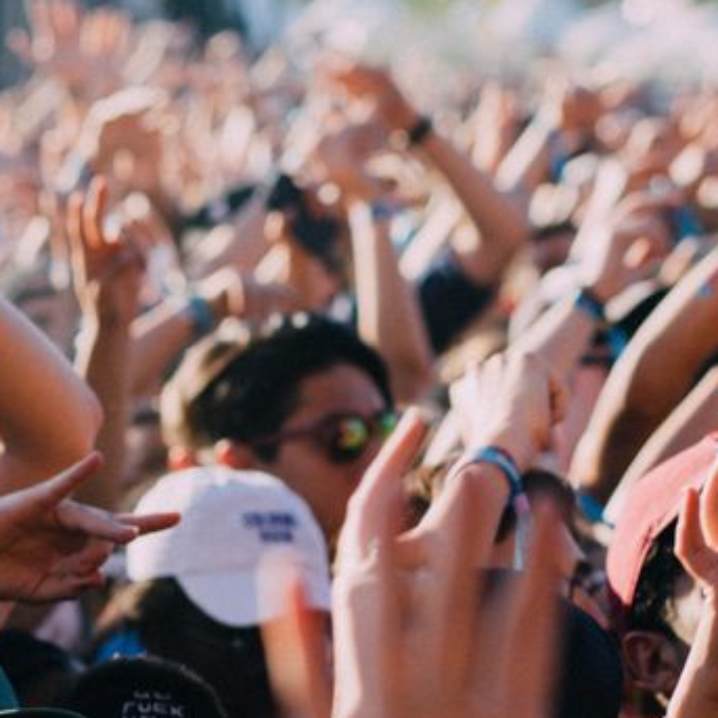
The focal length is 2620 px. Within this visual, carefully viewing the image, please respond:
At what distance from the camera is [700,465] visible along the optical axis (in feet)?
11.0

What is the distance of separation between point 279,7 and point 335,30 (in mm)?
937

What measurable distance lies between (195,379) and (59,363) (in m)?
1.69

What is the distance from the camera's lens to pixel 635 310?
613 cm

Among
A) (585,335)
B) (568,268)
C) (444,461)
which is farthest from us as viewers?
(568,268)

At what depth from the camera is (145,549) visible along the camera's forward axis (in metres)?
4.42

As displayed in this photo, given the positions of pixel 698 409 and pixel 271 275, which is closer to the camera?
pixel 698 409

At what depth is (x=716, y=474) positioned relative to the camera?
280 cm

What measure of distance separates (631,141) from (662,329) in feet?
16.5

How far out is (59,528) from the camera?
2.97 m

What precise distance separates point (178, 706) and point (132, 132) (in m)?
4.88

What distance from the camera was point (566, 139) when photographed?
10.5 meters

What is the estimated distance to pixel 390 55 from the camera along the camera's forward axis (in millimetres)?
36259

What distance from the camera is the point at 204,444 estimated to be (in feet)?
17.4

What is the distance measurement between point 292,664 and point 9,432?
198 centimetres

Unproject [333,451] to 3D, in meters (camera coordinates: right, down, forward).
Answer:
(-0.05, 0.18, 5.17)

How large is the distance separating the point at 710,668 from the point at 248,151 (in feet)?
32.7

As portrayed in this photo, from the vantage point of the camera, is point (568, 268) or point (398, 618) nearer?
point (398, 618)

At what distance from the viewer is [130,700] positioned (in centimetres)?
360

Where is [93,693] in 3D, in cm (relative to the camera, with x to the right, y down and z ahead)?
(-37, 46, 360)

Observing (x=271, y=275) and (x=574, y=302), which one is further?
(x=271, y=275)

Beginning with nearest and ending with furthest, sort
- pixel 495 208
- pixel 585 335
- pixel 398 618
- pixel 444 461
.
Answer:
pixel 398 618 < pixel 444 461 < pixel 585 335 < pixel 495 208

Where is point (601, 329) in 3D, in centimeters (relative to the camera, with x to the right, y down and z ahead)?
(54, -7, 586)
